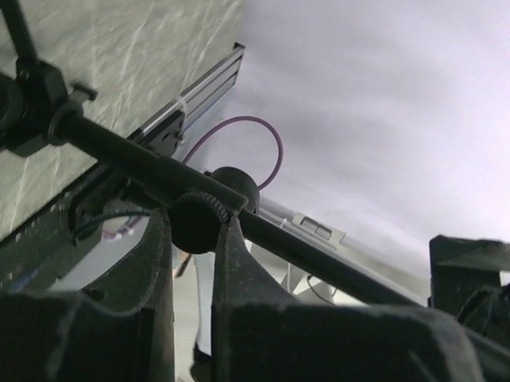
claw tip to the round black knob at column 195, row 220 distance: 1.7 centimeters
